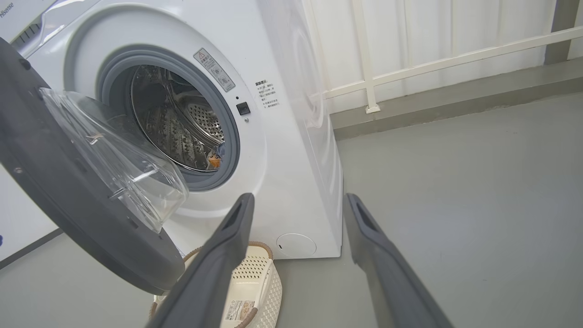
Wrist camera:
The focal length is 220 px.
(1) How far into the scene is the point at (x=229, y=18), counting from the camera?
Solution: The picture puts the point at (x=229, y=18) at a depth of 30.8cm.
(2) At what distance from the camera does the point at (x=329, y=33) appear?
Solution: The distance from the camera to the point at (x=329, y=33) is 98.3cm.
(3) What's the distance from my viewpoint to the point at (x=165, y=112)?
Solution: The camera depth at the point at (x=165, y=112) is 69.2cm.
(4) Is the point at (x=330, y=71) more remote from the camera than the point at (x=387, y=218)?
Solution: yes
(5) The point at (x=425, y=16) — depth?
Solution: The picture puts the point at (x=425, y=16) at a depth of 89.9cm.
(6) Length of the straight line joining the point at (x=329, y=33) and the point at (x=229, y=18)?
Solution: A string stretched from the point at (x=329, y=33) to the point at (x=229, y=18) would measure 81.0cm.
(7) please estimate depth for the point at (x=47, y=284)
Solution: The point at (x=47, y=284) lies at roughly 91.9cm from the camera.
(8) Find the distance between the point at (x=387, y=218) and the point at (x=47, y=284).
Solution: Between the point at (x=387, y=218) and the point at (x=47, y=284), the distance is 142.9cm.
